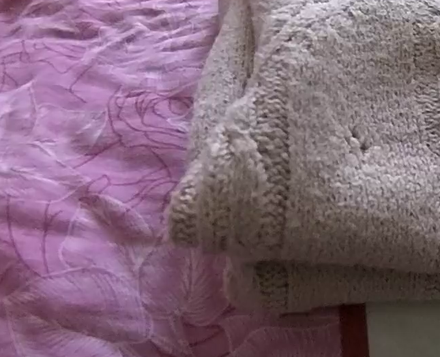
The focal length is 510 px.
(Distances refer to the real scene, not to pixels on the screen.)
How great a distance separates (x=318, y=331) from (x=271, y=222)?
5.6cm

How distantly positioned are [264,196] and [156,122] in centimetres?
11.3

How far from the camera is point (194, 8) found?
0.28 metres

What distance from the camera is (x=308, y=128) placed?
0.13 meters

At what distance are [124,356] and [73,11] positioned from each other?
0.724 feet

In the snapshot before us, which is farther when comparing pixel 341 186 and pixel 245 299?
pixel 245 299

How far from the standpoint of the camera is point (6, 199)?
20.0 cm

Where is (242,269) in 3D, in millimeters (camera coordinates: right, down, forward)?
(6, 26, 142)

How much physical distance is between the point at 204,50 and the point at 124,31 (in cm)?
5.5

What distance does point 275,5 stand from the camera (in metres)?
0.17

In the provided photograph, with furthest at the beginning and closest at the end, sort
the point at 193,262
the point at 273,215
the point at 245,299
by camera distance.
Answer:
the point at 193,262 → the point at 245,299 → the point at 273,215

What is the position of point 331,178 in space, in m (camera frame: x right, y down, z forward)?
(0.028, 0.000, 0.126)

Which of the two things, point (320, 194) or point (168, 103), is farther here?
point (168, 103)

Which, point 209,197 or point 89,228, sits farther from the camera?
point 89,228

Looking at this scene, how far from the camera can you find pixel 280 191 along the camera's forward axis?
122 mm

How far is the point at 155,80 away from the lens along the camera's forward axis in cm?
24.3

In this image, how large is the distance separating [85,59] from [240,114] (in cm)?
16.2

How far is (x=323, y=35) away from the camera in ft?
0.49

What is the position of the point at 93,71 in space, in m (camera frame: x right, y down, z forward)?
(-0.067, -0.056, 0.254)

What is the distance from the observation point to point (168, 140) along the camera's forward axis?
8.46 inches

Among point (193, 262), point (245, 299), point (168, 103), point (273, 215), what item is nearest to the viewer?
point (273, 215)

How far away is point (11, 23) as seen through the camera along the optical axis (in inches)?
12.39

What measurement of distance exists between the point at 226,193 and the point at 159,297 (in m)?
0.07
